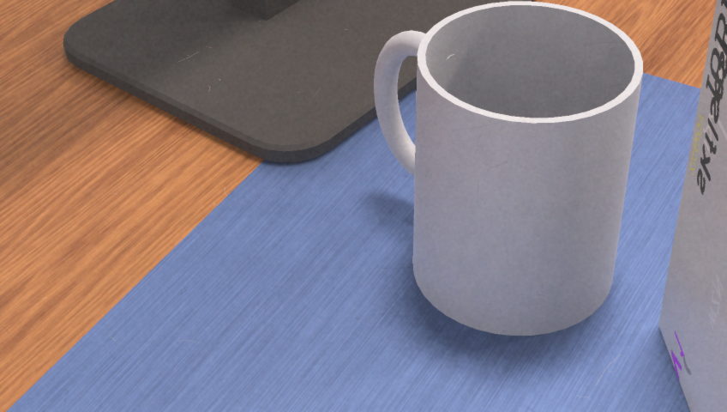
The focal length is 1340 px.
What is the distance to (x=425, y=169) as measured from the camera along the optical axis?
50.5 centimetres

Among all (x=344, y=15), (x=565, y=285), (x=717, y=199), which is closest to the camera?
(x=717, y=199)

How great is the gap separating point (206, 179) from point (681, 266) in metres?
0.221

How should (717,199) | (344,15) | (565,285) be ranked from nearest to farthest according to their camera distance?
(717,199)
(565,285)
(344,15)

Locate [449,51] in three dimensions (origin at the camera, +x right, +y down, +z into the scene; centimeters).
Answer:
(3.4, -6.0, 52.3)

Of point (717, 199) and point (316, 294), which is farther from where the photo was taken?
point (316, 294)

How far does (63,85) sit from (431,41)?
0.236 metres

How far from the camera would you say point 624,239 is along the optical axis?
22.44 inches

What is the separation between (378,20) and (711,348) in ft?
0.963

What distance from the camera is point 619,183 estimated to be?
1.641 ft

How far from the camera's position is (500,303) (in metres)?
0.515

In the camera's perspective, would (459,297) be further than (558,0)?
No

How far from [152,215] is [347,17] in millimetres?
171

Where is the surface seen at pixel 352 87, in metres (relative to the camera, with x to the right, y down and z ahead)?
(-0.005, -0.057, 0.643)

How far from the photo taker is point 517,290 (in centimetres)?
51.0

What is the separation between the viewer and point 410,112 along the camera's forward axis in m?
0.644

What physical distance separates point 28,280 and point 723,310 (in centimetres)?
27.9

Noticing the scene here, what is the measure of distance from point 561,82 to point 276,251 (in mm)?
137

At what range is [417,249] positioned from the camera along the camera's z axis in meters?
0.539

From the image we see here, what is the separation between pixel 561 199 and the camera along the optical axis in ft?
1.587

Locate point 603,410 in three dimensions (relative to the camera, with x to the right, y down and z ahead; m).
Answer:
(0.088, 0.075, 0.494)

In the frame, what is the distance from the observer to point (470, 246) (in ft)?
1.654

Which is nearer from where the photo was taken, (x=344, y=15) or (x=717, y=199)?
(x=717, y=199)
